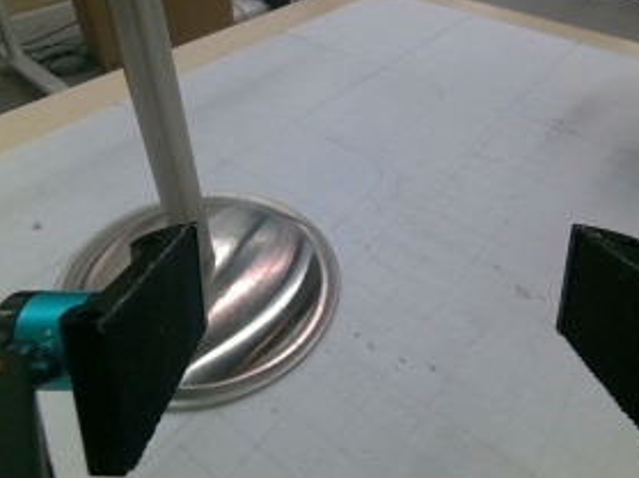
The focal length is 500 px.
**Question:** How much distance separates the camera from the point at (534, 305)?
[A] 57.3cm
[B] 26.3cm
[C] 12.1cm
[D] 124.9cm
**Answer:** B

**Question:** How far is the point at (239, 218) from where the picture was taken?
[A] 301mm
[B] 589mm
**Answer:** A

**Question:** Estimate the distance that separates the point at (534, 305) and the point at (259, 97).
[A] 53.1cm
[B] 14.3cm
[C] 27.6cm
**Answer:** C

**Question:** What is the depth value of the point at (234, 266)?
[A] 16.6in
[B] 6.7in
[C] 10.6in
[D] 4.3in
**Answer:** C

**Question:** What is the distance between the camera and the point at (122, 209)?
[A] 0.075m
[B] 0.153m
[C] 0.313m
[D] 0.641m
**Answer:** C

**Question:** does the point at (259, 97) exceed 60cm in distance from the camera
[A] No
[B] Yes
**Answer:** A

